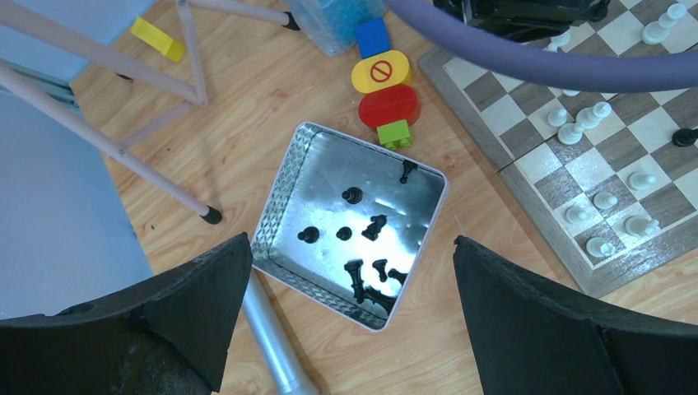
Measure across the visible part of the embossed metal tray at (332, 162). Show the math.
Real size ≈ 18.0 cm
Edges: (270, 193), (419, 256)
Apparent size = sqrt((419 - 270)^2 + (256 - 193)^2) = 162 px
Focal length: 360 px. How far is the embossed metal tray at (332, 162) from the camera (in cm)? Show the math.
Distance from the camera = focal length * real size / apparent size = 360 * 18.0 / 162 = 40.0 cm
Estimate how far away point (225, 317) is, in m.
0.12
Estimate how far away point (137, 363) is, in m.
0.07
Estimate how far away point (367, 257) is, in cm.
40.2
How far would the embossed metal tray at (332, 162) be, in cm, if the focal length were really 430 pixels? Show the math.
Distance from the camera = focal length * real size / apparent size = 430 * 18.0 / 162 = 47.8 cm
